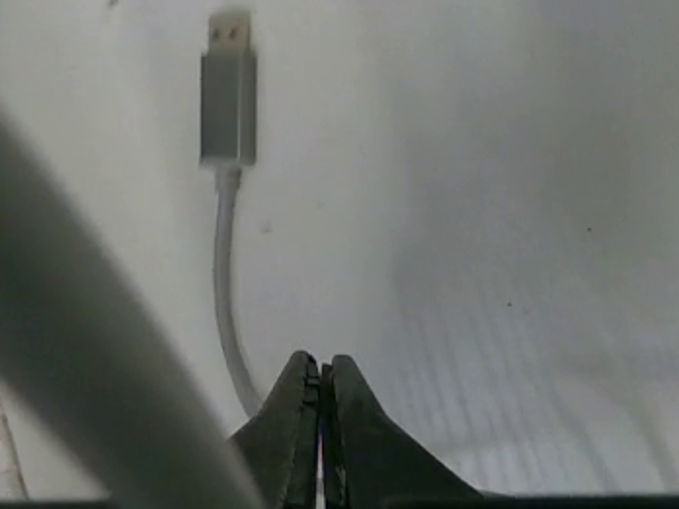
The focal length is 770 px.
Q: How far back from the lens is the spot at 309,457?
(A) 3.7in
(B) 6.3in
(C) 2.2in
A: (A)
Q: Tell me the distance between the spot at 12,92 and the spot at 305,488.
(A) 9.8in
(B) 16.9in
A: (A)
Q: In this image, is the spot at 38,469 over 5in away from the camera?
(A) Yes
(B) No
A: (A)
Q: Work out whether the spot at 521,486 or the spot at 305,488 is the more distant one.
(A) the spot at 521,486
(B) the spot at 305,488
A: (A)
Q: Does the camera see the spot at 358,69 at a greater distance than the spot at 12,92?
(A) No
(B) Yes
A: (A)
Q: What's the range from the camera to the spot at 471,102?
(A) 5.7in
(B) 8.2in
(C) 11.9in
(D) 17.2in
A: (B)
